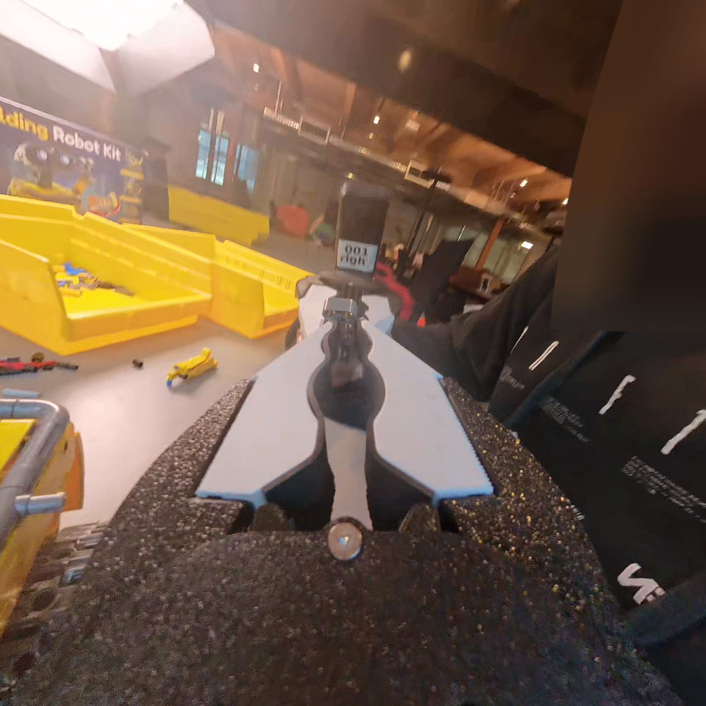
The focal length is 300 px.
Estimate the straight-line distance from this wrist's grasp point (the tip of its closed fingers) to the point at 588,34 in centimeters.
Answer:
451.5

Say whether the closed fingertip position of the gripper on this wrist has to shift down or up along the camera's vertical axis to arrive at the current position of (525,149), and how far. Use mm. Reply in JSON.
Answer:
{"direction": "up", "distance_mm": 2415}

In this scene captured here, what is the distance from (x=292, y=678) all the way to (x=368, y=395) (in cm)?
35.1

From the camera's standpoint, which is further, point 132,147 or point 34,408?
point 132,147

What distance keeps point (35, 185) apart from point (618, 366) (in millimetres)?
798

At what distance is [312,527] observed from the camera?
22.4 cm

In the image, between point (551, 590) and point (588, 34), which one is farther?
point (588, 34)

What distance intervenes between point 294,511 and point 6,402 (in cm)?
11.5

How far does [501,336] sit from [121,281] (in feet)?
1.986

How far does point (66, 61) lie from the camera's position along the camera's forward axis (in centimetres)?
49.1

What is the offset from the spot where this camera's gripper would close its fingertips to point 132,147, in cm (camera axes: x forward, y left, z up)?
(41.5, 42.3, 38.0)

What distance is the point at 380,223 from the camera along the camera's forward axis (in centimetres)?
27.7

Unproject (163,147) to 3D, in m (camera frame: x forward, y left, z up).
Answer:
(0.662, 0.423, 0.460)

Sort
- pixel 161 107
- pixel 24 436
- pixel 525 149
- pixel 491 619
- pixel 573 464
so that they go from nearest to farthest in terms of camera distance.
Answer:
pixel 491 619 → pixel 24 436 → pixel 573 464 → pixel 161 107 → pixel 525 149

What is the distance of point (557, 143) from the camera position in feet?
11.318

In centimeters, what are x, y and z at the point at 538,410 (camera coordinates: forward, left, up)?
(27.6, -17.2, -5.4)

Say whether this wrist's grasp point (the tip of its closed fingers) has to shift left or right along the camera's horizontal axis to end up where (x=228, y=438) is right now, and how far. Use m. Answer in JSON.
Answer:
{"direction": "left", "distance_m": 0.032}

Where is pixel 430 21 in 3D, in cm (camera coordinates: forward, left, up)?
(279.5, -72.7, 312.4)

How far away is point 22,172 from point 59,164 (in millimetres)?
52

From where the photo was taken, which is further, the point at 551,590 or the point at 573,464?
the point at 573,464

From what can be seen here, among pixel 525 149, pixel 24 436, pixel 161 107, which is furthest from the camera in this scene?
pixel 525 149

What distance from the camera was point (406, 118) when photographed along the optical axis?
440.1cm

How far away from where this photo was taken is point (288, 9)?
2940 mm

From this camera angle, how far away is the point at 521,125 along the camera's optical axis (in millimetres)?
3391

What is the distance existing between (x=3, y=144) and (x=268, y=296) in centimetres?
43.0

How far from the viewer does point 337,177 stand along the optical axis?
193.97 inches

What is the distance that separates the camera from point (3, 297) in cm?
29.9
